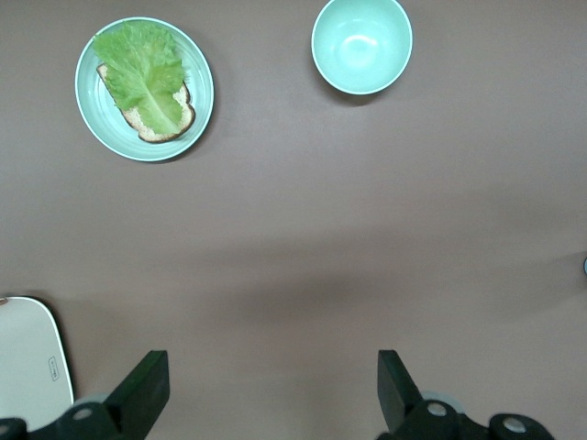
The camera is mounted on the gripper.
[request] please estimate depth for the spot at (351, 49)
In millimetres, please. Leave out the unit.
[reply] 515
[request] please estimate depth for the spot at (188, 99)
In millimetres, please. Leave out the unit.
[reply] 527
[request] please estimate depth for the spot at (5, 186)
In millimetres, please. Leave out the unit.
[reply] 555
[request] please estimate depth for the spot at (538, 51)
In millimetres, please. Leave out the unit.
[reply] 523
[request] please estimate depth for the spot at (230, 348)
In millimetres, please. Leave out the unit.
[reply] 603
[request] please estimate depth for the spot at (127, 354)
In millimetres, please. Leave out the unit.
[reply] 605
